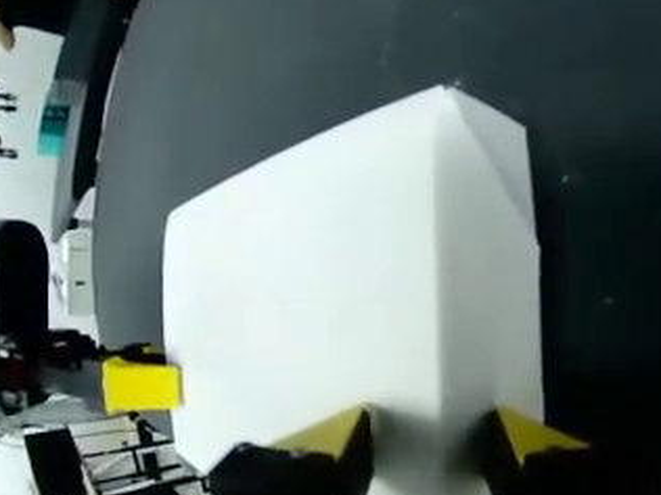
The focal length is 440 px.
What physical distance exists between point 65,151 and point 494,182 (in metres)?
1.835

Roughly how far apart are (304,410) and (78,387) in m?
0.132

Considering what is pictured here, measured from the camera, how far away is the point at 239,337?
0.163 metres

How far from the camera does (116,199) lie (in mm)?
588

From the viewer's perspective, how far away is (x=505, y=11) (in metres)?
0.136

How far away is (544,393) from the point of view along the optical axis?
0.394 feet

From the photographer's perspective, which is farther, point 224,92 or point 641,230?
point 224,92

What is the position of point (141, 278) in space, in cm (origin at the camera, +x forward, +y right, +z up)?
(44.9, -20.9, -3.4)

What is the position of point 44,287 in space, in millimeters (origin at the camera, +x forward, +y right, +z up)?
(245, -192, -26)

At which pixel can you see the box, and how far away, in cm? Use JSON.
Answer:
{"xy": [350, 293], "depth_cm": 11.8}

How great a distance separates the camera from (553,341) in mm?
119

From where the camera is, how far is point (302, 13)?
0.239 m

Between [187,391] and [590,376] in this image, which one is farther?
[187,391]

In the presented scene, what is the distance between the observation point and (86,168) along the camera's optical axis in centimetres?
119.1

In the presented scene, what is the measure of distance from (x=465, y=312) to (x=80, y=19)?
1.556 meters

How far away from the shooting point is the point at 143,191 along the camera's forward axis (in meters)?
0.462

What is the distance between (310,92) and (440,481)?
0.632 ft

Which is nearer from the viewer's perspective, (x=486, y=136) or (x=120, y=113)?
(x=486, y=136)
